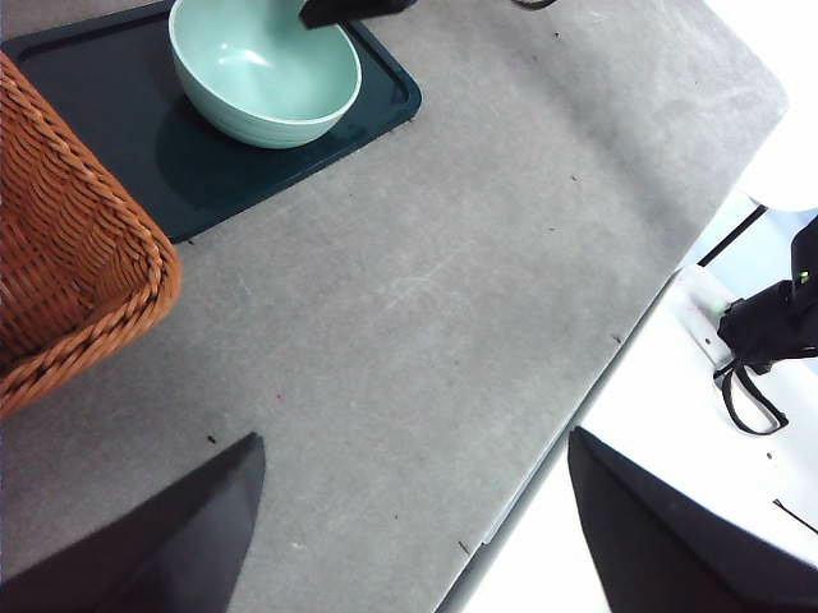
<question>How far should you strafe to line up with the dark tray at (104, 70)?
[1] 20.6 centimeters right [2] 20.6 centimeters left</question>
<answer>[2] 20.6 centimeters left</answer>
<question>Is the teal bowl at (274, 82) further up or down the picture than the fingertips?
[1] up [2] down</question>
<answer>[1] up</answer>
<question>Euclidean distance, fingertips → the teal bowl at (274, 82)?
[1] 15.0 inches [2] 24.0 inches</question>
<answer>[1] 15.0 inches</answer>
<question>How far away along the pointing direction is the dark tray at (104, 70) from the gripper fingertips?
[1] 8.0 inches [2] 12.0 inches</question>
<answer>[2] 12.0 inches</answer>
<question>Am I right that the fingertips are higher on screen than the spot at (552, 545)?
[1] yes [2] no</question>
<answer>[1] yes</answer>
